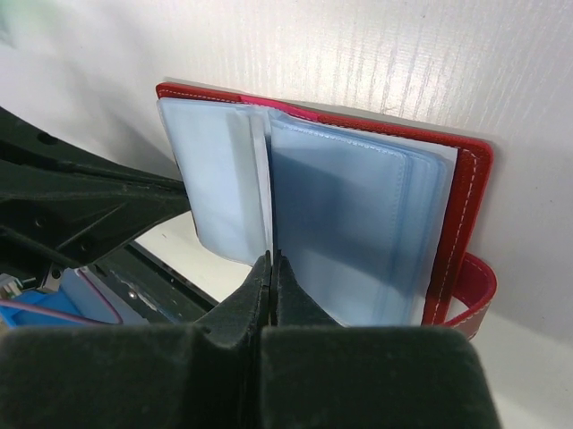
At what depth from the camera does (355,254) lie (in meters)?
0.144

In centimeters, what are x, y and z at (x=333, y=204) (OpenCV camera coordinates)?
(1.8, -0.5, 13.9)

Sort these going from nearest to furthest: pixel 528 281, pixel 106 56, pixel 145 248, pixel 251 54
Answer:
pixel 528 281, pixel 251 54, pixel 106 56, pixel 145 248

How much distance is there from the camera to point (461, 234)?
0.378 feet

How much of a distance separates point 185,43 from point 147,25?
0.093ft

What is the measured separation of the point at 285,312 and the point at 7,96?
0.423 metres

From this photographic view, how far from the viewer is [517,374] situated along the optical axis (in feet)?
0.441

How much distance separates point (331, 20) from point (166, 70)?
9.9 centimetres

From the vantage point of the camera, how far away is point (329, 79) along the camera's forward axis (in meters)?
0.122

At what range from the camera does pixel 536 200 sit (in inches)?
3.95

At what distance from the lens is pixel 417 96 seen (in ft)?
0.350

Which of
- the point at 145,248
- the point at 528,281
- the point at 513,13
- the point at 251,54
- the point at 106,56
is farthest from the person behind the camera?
the point at 145,248

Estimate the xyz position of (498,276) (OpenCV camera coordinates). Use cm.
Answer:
(7.2, 2.1, 11.9)

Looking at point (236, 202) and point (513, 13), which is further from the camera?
point (236, 202)

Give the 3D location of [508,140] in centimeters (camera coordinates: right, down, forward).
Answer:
(6.1, -2.1, 9.7)

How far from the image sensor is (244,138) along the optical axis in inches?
6.15

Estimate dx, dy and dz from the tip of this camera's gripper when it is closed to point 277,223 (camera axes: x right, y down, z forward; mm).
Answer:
(0, -16, 19)

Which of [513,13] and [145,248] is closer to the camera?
[513,13]

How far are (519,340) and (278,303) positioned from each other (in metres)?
0.096

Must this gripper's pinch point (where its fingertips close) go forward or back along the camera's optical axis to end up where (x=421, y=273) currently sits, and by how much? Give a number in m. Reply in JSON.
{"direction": "back", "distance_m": 0.020}

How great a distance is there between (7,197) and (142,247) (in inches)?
6.87

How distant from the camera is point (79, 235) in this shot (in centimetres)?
19.8

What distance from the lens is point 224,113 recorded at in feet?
0.509

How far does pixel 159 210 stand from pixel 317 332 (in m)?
0.187

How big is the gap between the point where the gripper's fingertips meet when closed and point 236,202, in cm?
4.7

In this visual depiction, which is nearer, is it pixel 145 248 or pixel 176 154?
pixel 176 154

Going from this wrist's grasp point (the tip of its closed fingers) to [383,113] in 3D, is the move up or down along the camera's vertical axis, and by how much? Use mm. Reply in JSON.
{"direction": "up", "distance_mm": 54}
